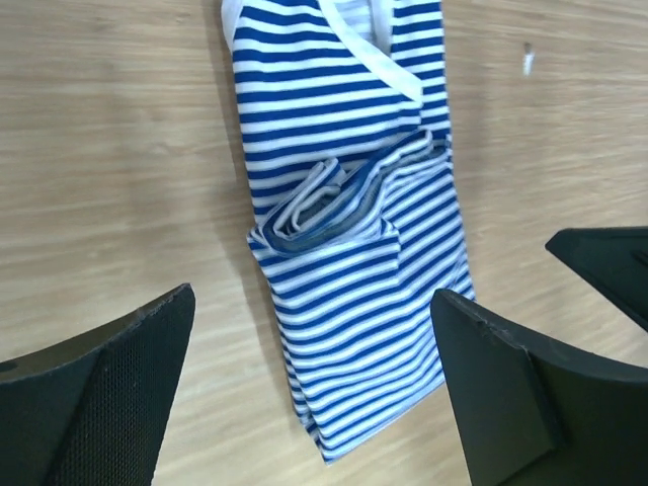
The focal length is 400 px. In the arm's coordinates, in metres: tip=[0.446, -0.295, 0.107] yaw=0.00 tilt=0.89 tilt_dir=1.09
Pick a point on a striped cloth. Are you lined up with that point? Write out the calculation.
Striped cloth: at (356, 250)
Going straight down, the gripper lands at: (238, 261)
Offset right in the picture ≈ 0.057 m
Offset up in the picture ≈ 0.006 m
Picture right, in the arm's axes = (cos(yaw), sin(yaw)) = (cos(0.00), sin(0.00)) = (1.000, 0.000)
Picture up, in the arm's axes = (-sin(yaw), cos(yaw)) = (0.000, 1.000)
Move = offset right * picture right + offset up * picture up = 0.057 * (1.000, 0.000) + 0.006 * (0.000, 1.000) = (0.057, 0.006) m
Target = tip + move = (0.446, -0.295) + (0.057, 0.006) = (0.503, -0.289) m
Length of the move = sqrt(0.057^2 + 0.006^2) = 0.057 m
Lined up (within 0.02 m)? 0.057 >= 0.02, so no
